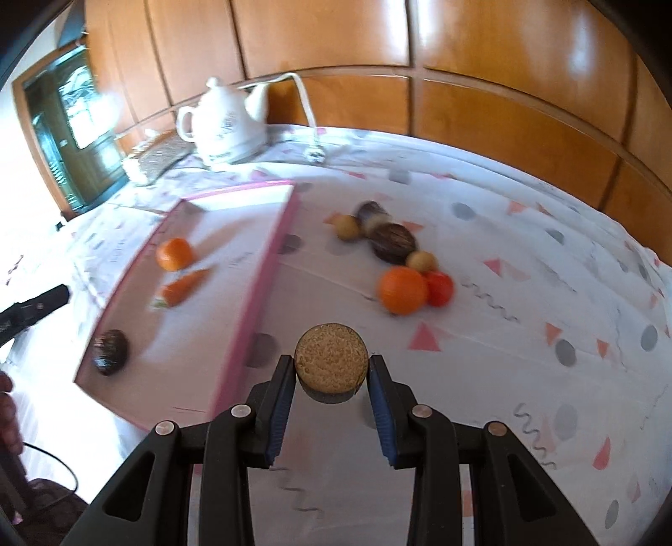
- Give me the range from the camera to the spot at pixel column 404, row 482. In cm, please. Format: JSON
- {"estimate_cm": 12.7}
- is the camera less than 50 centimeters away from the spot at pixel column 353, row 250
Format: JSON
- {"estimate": true}
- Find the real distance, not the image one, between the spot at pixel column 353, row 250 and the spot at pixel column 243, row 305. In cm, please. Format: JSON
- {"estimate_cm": 12.7}
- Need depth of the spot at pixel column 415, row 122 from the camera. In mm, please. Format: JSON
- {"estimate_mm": 366}
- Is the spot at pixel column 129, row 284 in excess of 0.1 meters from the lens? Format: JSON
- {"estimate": true}
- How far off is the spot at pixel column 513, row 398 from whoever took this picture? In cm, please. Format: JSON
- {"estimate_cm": 15.0}
